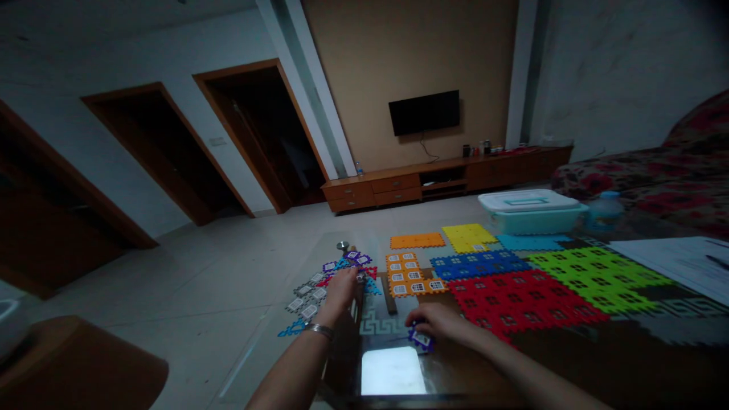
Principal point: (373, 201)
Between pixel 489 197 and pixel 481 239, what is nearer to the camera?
pixel 481 239

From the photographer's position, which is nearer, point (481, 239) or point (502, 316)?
point (502, 316)

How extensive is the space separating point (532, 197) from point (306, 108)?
2.074 m

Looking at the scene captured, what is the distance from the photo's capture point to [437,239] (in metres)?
0.682

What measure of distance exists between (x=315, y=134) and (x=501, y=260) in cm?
208.9

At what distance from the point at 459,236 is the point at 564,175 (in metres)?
1.045

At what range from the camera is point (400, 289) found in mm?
476

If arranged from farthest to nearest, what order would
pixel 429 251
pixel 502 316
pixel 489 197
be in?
pixel 489 197 → pixel 429 251 → pixel 502 316

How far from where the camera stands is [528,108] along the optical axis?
1924 millimetres

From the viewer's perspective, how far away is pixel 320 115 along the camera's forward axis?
1837mm

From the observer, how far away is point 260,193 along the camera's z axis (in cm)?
254.7

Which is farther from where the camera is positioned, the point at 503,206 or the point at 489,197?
the point at 489,197

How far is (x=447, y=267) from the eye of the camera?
0.527 m

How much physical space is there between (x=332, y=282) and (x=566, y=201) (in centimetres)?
78.6

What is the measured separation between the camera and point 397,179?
1.871 metres

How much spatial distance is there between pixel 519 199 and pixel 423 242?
1.320 feet

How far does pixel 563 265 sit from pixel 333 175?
2.088 m

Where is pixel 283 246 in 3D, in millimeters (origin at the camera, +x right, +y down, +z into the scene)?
(-905, 601, 1814)

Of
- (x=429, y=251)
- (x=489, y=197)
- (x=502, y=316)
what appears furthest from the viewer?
(x=489, y=197)

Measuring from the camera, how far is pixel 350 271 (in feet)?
1.522

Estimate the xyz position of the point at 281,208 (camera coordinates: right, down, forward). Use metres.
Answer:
(-1.458, 0.130, 2.844)

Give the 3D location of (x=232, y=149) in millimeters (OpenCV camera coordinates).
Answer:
(-1644, -803, 2104)

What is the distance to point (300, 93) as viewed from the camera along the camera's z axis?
5.590ft
